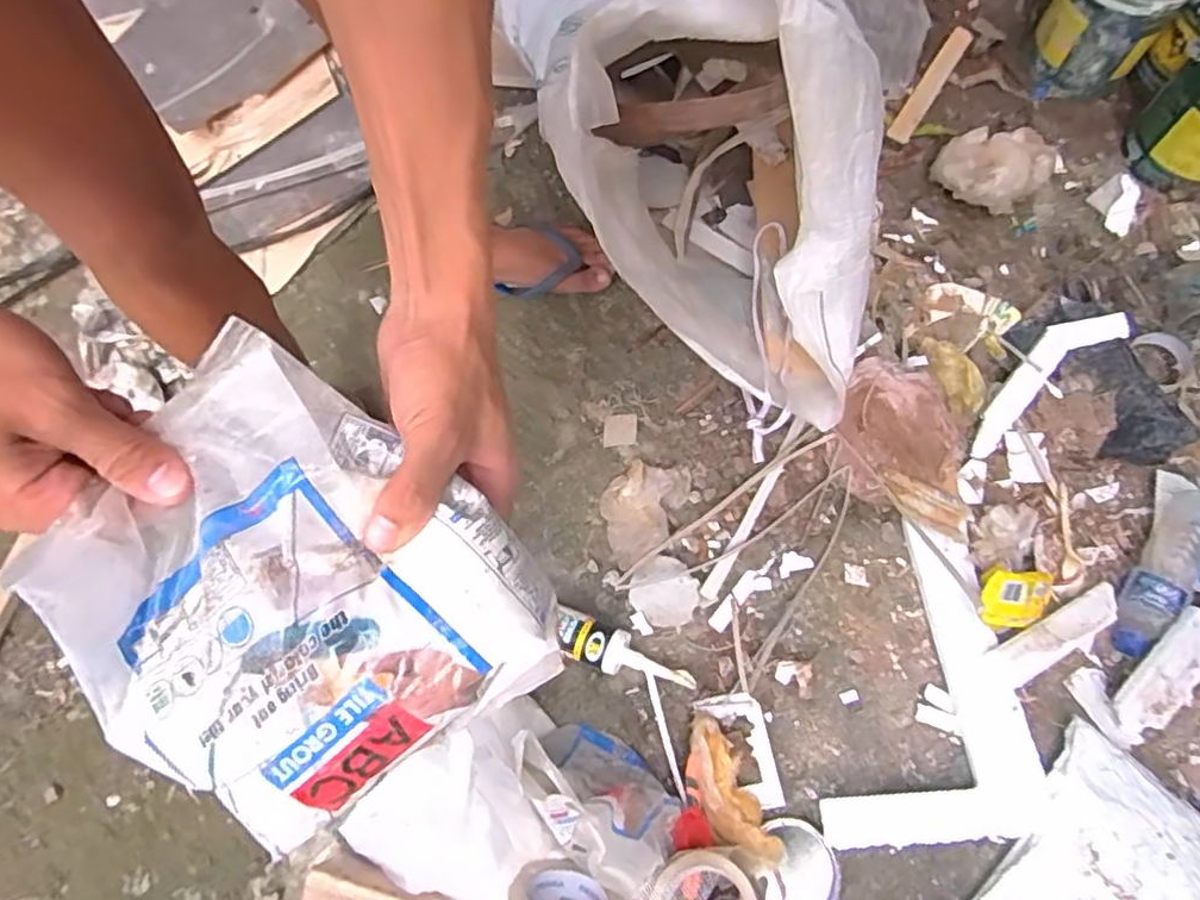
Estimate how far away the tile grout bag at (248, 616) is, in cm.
31.8
